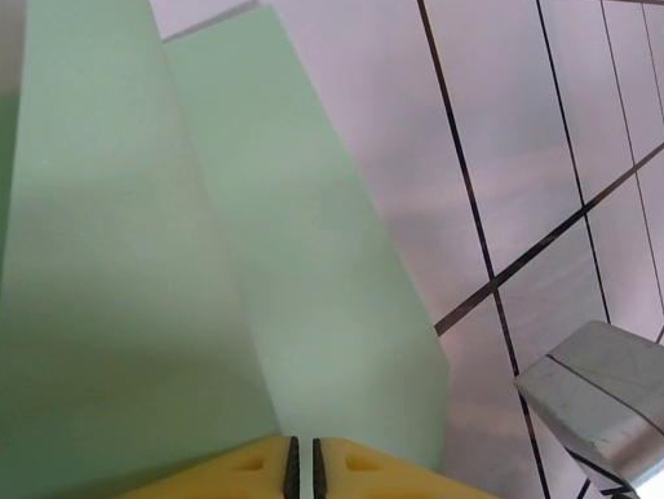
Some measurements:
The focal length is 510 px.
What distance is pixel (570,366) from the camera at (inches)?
Around 4.2 inches
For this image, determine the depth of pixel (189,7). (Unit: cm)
Around 9.9 centimetres
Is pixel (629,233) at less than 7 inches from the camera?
No
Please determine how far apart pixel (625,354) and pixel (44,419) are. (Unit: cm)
Around 10.0 centimetres
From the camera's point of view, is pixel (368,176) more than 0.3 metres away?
No
